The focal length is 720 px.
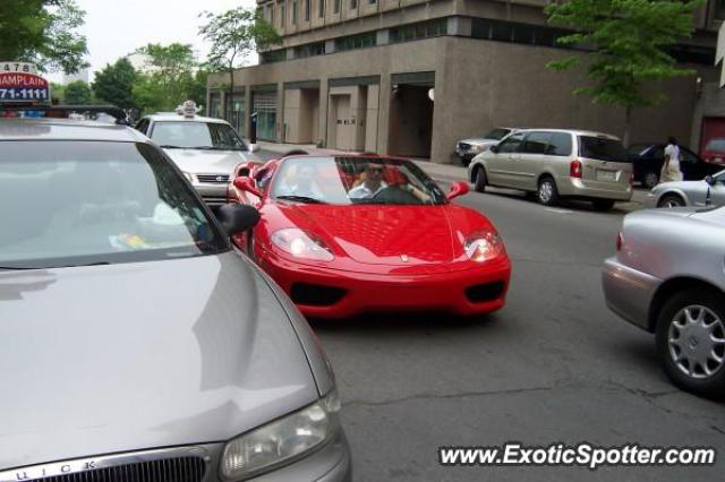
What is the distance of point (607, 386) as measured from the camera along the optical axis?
4.57 metres

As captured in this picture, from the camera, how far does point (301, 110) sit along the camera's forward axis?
151ft

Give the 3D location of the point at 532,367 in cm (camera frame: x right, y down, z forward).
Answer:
(115, 85, 487)

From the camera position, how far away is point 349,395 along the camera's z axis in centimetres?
425

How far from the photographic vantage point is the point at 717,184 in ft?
37.1

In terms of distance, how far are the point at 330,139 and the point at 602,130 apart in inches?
607

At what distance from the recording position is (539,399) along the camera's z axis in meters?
4.26

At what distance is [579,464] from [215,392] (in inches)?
82.5

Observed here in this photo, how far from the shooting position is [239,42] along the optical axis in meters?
50.0

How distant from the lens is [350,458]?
2.38 m

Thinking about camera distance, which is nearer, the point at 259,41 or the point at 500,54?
the point at 500,54

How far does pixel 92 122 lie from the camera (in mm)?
4383

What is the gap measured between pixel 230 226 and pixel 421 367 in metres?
1.72

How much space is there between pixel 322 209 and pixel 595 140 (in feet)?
37.9

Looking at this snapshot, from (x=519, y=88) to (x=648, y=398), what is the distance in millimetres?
28758

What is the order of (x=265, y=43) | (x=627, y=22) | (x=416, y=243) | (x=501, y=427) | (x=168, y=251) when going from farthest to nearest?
(x=265, y=43), (x=627, y=22), (x=416, y=243), (x=501, y=427), (x=168, y=251)

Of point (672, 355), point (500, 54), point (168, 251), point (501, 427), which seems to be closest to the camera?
point (168, 251)

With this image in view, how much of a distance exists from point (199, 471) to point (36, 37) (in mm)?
24079

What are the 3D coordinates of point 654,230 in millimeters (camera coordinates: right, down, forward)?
(1946, -72, 4809)

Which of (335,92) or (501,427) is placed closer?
(501,427)

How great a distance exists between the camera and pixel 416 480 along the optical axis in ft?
10.7

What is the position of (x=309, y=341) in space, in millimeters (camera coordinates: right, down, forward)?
(-193, 367, 2639)
